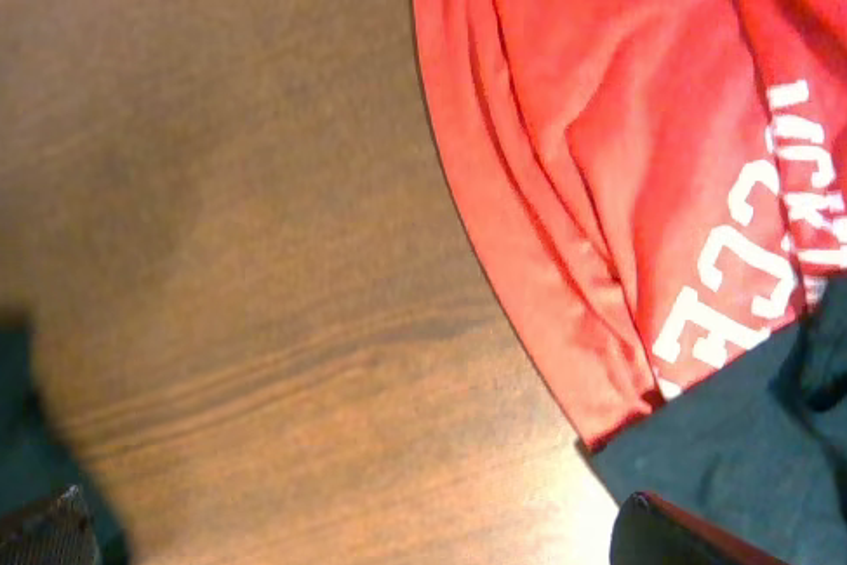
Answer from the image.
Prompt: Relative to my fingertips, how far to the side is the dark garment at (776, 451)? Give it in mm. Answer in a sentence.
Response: I need to move sideways to line up with the dark garment at (776, 451), and the move is 209mm to the right.

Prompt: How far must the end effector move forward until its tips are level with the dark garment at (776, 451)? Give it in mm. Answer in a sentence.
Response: The forward distance from the fingertips along the gripper's axis to the dark garment at (776, 451) is 152mm.

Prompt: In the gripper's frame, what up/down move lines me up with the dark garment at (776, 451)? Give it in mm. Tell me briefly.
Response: Shift 107mm down.

